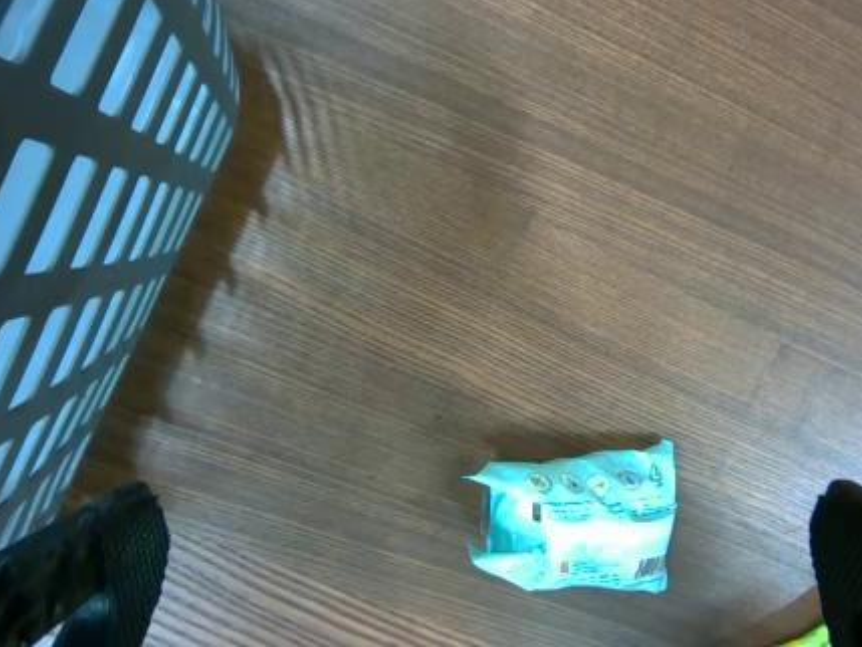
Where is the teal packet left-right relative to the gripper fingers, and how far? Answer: 4.1 centimetres to the right
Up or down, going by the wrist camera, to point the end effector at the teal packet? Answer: down
